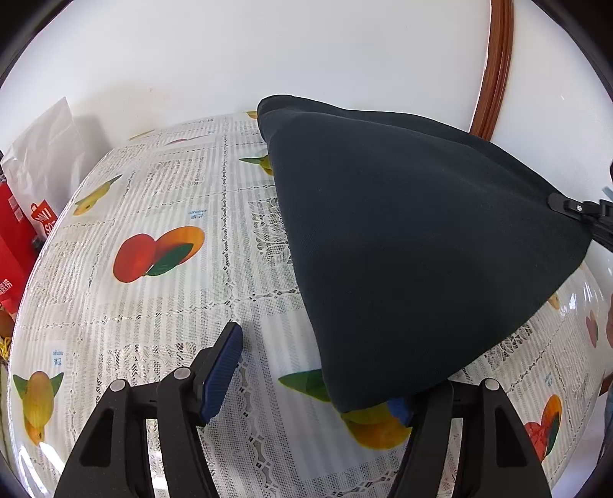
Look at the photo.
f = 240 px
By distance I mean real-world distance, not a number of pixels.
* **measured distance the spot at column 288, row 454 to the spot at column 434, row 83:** 736 millimeters.
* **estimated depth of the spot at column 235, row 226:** 182 millimeters.
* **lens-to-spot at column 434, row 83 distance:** 407 millimeters.
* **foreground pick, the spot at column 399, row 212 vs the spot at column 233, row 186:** The spot at column 399, row 212.
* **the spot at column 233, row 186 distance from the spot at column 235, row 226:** 61 millimeters.
